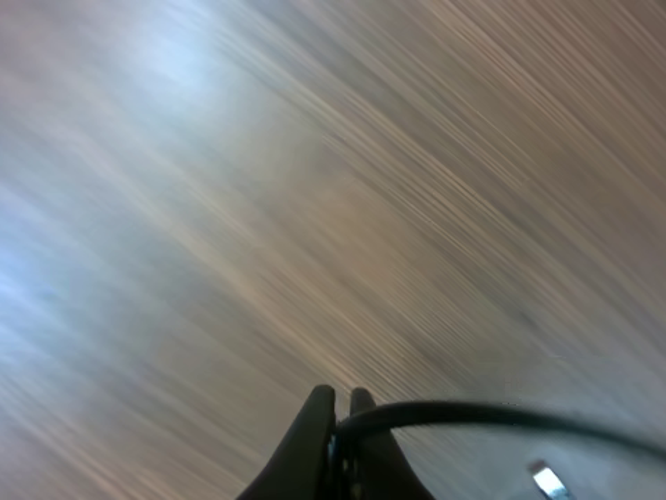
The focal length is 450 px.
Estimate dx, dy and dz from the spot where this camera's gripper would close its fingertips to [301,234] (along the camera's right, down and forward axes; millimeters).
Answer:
(-19, -43, 161)

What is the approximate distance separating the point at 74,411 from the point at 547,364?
0.945 feet

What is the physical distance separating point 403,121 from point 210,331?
162 mm

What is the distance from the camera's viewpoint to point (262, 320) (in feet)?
0.864

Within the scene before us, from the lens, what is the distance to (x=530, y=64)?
24.4 centimetres

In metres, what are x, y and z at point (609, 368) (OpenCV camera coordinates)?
(0.174, 0.074, 0.275)

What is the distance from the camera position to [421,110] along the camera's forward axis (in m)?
0.246

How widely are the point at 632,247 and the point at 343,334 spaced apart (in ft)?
0.591

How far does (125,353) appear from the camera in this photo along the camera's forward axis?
10.42 inches

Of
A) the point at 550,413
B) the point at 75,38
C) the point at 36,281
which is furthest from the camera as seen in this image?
the point at 550,413

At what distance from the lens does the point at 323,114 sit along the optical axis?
0.245 metres

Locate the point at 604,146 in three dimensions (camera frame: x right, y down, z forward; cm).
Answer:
(15.6, -5.9, 25.2)

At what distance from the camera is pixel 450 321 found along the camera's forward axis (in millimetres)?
267

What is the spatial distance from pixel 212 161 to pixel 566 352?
0.784 feet

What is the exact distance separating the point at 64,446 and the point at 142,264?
0.125 meters

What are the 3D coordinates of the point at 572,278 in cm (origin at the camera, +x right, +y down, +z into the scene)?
(14.4, 1.7, 26.5)

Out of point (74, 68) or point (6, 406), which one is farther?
point (6, 406)

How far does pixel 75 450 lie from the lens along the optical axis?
274mm

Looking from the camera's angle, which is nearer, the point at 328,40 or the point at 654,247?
the point at 328,40

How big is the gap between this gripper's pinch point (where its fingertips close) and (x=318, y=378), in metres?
0.181

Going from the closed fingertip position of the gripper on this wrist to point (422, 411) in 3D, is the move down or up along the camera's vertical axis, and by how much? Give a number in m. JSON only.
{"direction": "down", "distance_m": 0.066}

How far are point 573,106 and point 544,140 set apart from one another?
2.5 centimetres

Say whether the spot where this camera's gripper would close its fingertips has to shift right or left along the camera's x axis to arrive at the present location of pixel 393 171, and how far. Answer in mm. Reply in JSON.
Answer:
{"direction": "right", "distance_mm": 32}

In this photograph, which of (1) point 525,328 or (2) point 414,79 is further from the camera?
(1) point 525,328

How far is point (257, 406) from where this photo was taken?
273 mm

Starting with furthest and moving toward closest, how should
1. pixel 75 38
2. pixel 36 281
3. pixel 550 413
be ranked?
pixel 550 413
pixel 36 281
pixel 75 38

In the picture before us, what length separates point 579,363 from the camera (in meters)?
0.274
